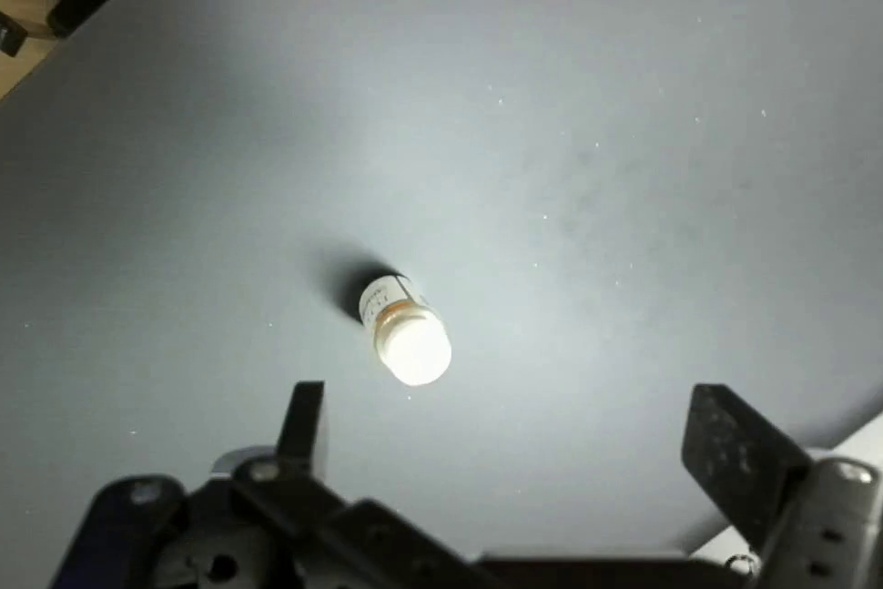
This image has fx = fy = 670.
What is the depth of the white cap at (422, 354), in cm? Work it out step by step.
True size ≈ 4.7 cm
Edges: (392, 320), (441, 375)
Size in pixels = √((441 − 392)² + (375 − 320)²) = 74 px
Depth = focal length × true size / size in pixels = 670 × 4.7 / 74 = 42.6 cm
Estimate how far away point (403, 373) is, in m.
0.431
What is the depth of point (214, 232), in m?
0.485
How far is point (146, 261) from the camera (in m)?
0.484
